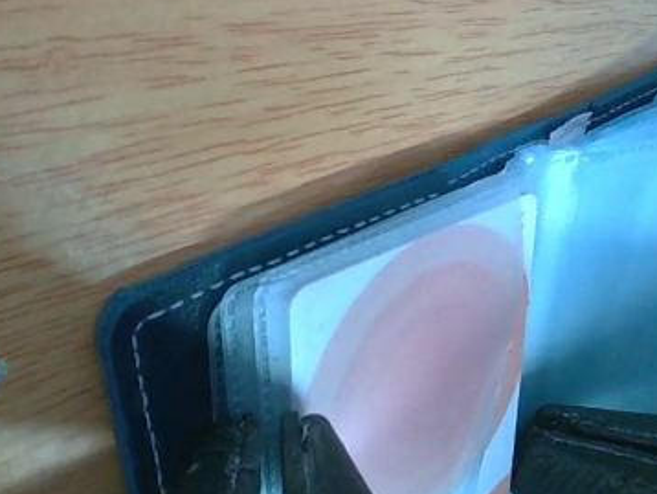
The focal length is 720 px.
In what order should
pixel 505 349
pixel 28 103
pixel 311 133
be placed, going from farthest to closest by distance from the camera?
pixel 505 349
pixel 311 133
pixel 28 103

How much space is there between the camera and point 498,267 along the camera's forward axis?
0.119m

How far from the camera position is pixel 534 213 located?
0.408ft

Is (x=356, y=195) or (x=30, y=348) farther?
(x=356, y=195)

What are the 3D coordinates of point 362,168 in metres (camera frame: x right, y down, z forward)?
(0.005, -0.011, 0.104)

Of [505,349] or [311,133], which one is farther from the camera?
[505,349]

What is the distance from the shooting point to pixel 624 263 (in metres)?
0.149

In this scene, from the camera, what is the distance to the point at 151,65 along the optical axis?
0.247ft

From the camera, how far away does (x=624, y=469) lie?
136 millimetres

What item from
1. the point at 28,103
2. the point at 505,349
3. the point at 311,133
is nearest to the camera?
the point at 28,103

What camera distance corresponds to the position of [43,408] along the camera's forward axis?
0.259 feet

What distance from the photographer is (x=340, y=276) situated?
0.094 m

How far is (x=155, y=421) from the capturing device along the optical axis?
0.284ft

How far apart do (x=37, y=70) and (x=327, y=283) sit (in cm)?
4.4

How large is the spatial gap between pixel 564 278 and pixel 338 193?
6.3cm

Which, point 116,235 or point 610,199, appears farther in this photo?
point 610,199

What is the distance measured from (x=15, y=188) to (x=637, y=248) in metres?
0.122

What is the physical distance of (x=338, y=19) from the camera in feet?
0.303

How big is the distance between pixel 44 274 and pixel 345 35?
49 mm

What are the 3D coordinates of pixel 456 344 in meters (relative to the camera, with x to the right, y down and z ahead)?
(0.020, 0.015, 0.117)

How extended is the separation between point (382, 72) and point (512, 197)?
0.107 feet

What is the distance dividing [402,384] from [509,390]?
31 millimetres

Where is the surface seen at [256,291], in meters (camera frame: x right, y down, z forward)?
(-0.009, 0.005, 0.087)
